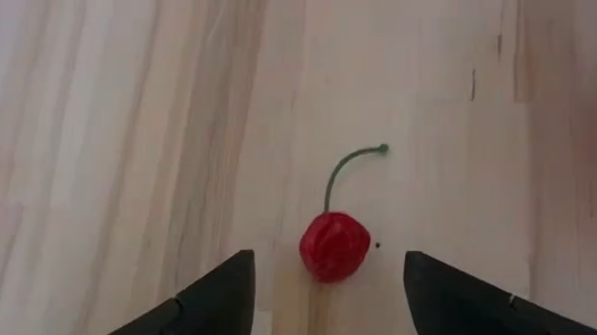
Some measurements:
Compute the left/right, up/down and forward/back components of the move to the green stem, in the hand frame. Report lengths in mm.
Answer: Right 23mm, then up 26mm, then forward 53mm
